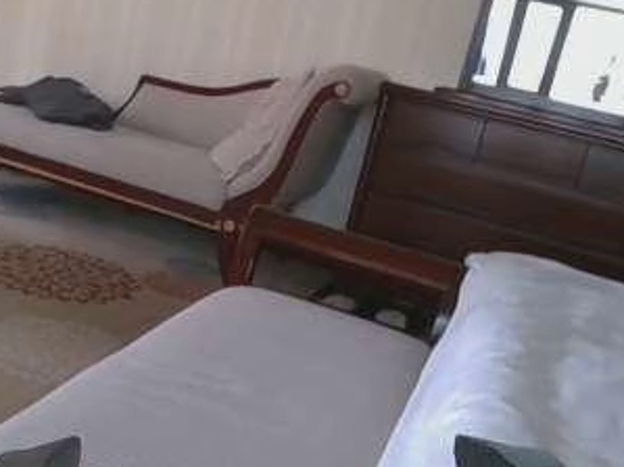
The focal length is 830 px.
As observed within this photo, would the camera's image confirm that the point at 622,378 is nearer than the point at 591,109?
Yes

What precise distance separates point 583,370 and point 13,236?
7.869ft

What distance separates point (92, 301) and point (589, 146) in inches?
70.03

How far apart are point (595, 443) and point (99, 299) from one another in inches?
77.93

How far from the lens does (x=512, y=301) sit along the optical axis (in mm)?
1353

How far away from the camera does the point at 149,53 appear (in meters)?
3.798

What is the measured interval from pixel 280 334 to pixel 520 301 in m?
0.399

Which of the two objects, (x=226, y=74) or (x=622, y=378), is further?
(x=226, y=74)

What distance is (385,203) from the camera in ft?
10.409

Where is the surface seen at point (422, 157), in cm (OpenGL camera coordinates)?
(40.1, 27.9, -311.6)

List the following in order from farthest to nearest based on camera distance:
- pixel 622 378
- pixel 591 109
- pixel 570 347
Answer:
pixel 591 109 > pixel 570 347 > pixel 622 378

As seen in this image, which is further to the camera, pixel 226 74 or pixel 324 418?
pixel 226 74

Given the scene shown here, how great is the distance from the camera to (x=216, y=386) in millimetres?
1146

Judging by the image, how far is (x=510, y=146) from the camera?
3039 mm

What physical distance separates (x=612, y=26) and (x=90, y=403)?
2.879 metres

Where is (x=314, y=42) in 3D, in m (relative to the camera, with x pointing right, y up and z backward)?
(0.001, 0.825, -3.620)

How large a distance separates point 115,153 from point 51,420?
2.317 metres

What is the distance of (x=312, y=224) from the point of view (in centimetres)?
172.6

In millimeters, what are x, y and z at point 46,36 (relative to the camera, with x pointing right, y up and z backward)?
(-1283, 955, -3900)

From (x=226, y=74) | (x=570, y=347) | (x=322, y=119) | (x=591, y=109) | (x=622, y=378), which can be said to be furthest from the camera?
(x=226, y=74)

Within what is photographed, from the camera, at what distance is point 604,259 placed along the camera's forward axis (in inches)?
118.42

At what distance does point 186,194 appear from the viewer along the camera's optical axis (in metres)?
3.077

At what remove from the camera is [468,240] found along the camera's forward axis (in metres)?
3.113
